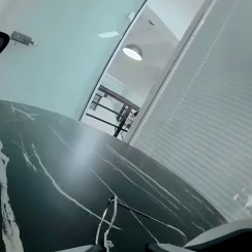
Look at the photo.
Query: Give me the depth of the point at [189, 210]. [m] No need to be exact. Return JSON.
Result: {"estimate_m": 0.3}
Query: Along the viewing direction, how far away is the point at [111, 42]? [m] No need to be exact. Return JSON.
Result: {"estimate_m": 1.7}
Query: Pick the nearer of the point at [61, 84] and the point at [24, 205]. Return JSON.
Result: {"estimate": "point at [24, 205]"}
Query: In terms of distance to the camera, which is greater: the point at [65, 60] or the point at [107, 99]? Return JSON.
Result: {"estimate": "point at [107, 99]"}
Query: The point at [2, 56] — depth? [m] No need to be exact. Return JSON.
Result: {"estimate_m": 1.2}
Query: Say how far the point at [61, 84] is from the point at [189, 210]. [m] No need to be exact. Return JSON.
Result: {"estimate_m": 1.6}
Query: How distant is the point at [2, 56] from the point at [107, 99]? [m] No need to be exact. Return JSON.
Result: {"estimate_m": 1.3}
